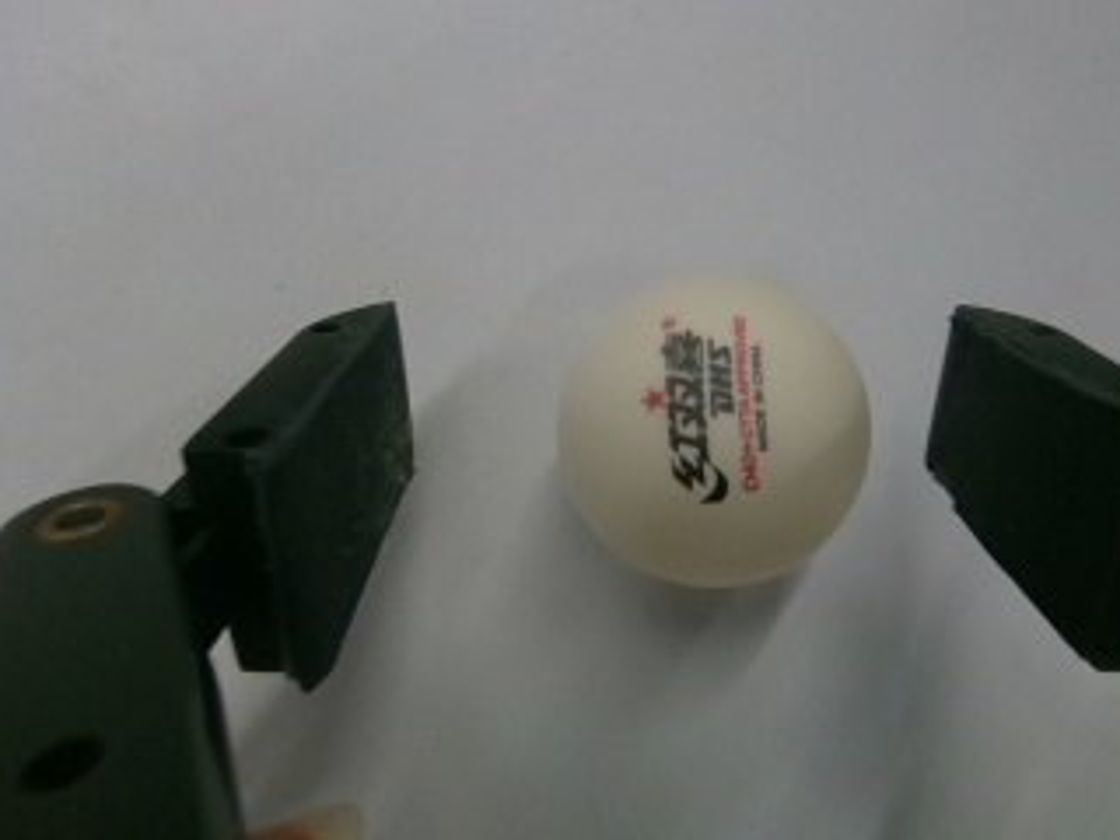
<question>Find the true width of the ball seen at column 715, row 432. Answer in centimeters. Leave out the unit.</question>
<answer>3.7</answer>
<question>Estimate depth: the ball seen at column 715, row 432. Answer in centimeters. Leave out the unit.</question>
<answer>7.9</answer>
